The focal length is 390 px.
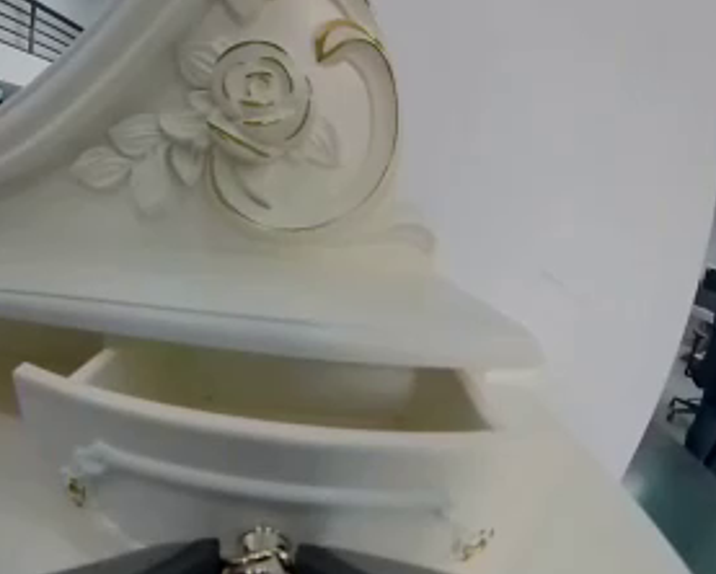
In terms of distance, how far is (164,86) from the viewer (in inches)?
8.67

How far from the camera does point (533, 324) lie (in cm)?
29.0

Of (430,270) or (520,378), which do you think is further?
(520,378)

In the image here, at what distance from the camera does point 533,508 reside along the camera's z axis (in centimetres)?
18.5

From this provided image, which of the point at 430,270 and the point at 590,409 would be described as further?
the point at 590,409

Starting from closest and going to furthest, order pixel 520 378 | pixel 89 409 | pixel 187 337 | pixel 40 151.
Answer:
pixel 89 409 → pixel 187 337 → pixel 40 151 → pixel 520 378

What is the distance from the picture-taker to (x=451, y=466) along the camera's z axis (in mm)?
103

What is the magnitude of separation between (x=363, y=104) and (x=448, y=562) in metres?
0.23

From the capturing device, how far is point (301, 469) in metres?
0.10

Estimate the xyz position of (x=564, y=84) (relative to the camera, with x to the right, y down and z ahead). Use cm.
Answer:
(14.3, -13.9, 25.6)

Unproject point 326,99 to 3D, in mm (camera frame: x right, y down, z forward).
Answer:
(-15, -110, 226)

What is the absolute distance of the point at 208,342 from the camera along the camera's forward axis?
120 millimetres

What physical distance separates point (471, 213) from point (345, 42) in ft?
0.42

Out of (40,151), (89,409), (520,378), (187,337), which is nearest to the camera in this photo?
(89,409)

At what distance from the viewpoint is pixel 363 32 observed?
0.727 feet

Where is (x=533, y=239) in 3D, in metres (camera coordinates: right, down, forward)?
(0.122, -0.035, 0.274)

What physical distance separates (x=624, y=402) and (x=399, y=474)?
0.34 metres

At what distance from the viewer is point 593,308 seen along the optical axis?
300 millimetres

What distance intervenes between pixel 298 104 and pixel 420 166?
81 millimetres

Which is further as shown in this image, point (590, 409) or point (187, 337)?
point (590, 409)

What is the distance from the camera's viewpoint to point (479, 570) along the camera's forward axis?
0.14m

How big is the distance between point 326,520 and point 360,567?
0.02 m

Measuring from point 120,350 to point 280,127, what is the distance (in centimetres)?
15.6
